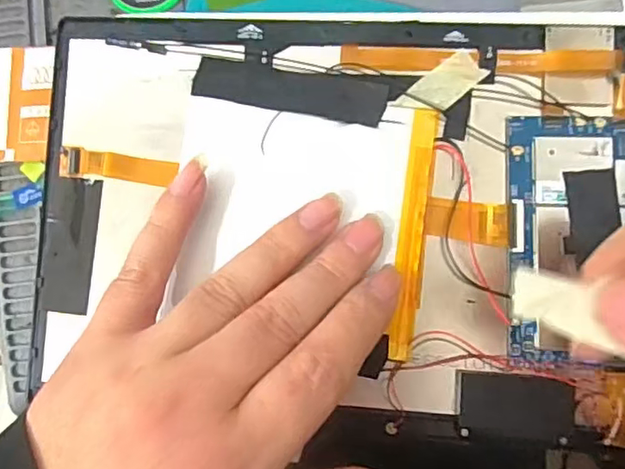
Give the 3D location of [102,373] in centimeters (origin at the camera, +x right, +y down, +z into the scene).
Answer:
(-6.5, 4.3, 17.0)

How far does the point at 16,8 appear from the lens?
23.9cm

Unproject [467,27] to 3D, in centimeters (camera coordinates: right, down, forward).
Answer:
(5.9, -7.9, 22.3)

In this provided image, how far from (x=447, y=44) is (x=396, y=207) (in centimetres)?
6.7

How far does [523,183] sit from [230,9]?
13.6 cm

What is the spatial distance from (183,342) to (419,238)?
9.6 centimetres

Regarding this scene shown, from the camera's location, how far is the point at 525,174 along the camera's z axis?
22.0cm

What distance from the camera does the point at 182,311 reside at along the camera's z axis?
0.18 meters

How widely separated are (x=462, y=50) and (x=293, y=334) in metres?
0.13

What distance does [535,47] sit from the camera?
0.22 meters

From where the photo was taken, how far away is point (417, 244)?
0.22 m

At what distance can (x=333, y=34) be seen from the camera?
0.22 m

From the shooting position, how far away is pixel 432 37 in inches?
8.80

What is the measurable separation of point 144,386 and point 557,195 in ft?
0.53

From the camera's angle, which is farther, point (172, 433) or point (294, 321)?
point (294, 321)

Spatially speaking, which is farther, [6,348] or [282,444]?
[6,348]

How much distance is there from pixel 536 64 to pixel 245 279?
13.7cm

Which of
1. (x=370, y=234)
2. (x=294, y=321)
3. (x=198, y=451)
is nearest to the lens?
(x=198, y=451)

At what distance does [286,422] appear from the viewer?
165 mm

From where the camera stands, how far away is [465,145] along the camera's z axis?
0.22 meters

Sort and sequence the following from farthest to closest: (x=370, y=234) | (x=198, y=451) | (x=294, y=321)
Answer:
(x=370, y=234), (x=294, y=321), (x=198, y=451)

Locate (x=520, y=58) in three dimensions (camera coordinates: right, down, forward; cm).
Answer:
(7.8, -6.7, 22.3)
